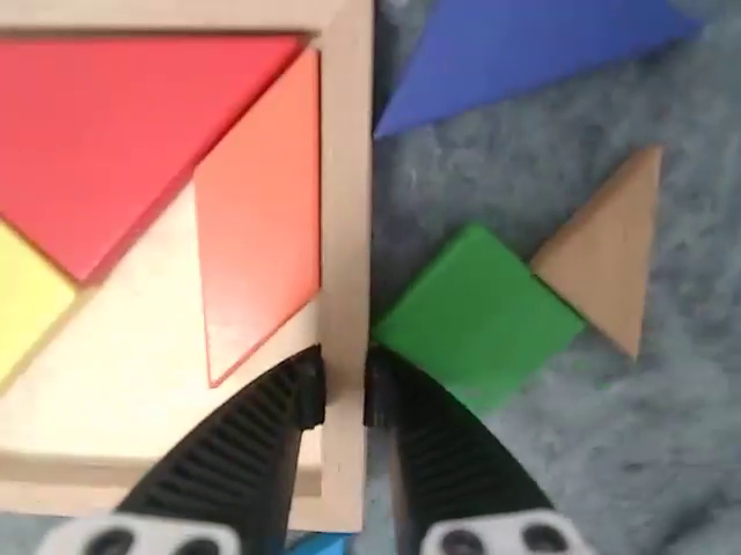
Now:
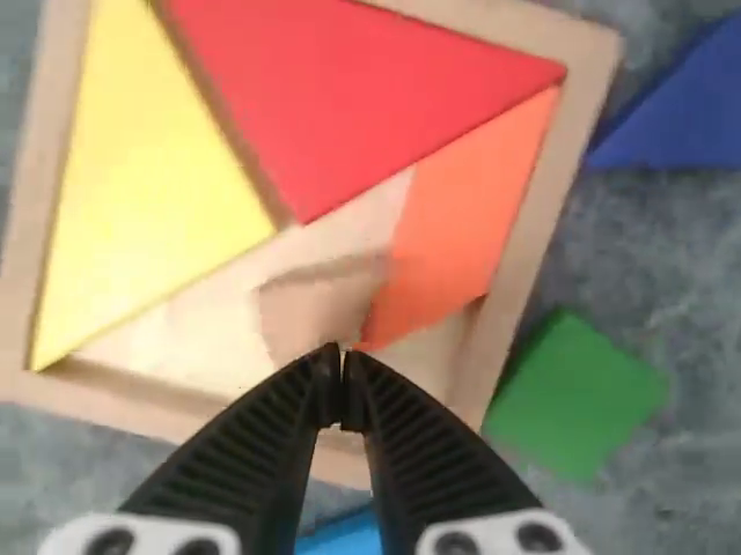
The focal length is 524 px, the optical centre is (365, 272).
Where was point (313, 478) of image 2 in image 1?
hidden
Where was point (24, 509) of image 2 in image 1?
out of view
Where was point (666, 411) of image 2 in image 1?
[591, 366]
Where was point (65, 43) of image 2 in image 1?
out of view
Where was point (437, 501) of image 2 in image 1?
on the gripper
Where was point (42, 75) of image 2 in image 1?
out of view
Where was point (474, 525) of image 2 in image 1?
on the gripper
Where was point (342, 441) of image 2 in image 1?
hidden
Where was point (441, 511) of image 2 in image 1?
on the gripper
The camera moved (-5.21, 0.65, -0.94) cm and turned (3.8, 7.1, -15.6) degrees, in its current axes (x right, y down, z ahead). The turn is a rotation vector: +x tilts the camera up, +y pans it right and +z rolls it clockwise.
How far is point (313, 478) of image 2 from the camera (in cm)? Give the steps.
Match in image 1: hidden, so can't triangulate
Estimated depth ≈ 14.4 cm
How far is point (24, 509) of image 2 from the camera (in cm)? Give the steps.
Match in image 1: out of view, so can't triangulate
Estimated depth ≈ 15.0 cm
